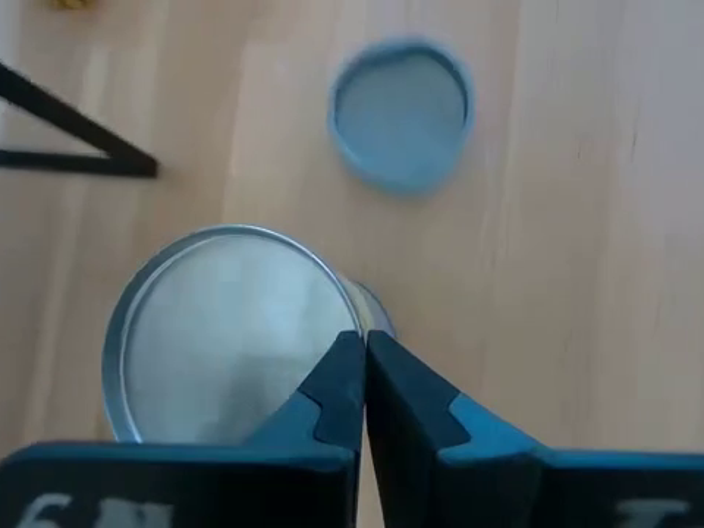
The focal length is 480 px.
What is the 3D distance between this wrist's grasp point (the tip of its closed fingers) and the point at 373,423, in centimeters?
2.2

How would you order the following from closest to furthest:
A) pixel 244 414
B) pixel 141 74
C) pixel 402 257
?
pixel 244 414 → pixel 402 257 → pixel 141 74

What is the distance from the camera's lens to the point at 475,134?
24.3 cm

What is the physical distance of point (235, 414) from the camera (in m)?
0.118

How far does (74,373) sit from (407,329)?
0.181m

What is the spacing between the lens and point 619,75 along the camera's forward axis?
0.240 metres

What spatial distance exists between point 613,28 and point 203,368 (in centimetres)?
25.1

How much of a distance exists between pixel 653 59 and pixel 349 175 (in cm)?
15.6

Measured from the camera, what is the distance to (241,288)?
12.3 centimetres

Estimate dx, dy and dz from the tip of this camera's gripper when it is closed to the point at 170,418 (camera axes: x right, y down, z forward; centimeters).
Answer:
(-4.9, 2.0, 0.9)

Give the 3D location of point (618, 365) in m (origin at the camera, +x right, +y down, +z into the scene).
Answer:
(0.122, 0.047, 0.227)

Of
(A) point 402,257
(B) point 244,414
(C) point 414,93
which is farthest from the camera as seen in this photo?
(A) point 402,257

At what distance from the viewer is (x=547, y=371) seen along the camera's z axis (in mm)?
229

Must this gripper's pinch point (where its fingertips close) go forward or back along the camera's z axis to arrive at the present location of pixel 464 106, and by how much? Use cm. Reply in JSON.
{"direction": "forward", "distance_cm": 10.7}

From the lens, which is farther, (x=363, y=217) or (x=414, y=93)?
(x=363, y=217)

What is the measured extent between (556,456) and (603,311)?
0.219m

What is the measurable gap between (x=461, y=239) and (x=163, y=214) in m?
0.157

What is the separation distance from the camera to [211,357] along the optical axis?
12.1 cm

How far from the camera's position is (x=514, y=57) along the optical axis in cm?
24.5

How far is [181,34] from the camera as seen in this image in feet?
0.854

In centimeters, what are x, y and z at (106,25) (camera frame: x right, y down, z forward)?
(-14.3, -13.9, 26.4)

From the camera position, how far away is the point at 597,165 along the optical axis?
0.237 meters

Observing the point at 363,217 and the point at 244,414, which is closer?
the point at 244,414

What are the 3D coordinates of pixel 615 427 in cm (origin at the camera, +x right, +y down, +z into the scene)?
(12.0, 7.5, 22.5)

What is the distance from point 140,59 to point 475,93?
0.186 metres

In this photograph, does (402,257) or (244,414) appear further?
(402,257)

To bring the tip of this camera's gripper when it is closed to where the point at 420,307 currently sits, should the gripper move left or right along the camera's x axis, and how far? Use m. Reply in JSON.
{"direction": "right", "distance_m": 0.031}
